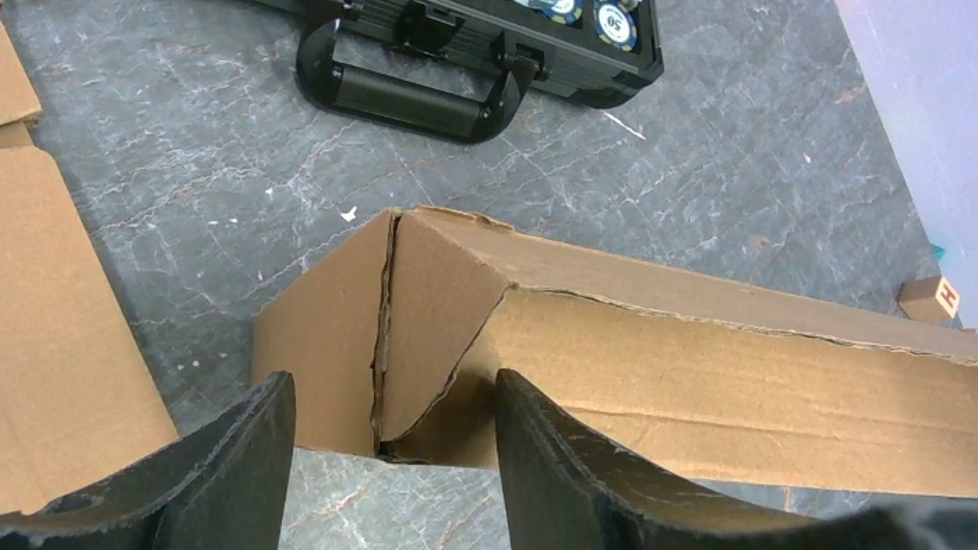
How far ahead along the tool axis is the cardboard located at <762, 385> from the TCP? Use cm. 1.8 centimetres.
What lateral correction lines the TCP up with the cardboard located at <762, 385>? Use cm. 11.4 centimetres right.
